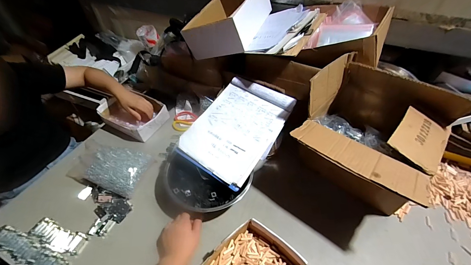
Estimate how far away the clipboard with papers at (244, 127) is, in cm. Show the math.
Edges: (266, 87), (204, 171)
True size ≈ 29.8 cm
Apparent size = √((266 - 204)² + (171 - 87)²) = 104 px
Focal length ≈ 230 px
Distance from the camera = focal length · true size / apparent size = 230 · 29.8 / 104 = 65.9 cm
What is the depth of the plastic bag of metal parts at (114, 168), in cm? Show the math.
Edges: (77, 155), (140, 178)
True size ≈ 20.9 cm
Apparent size = √((140 - 77)² + (178 - 155)²) = 67 px
Distance from the camera = focal length · true size / apparent size = 230 · 20.9 / 67 = 71.7 cm
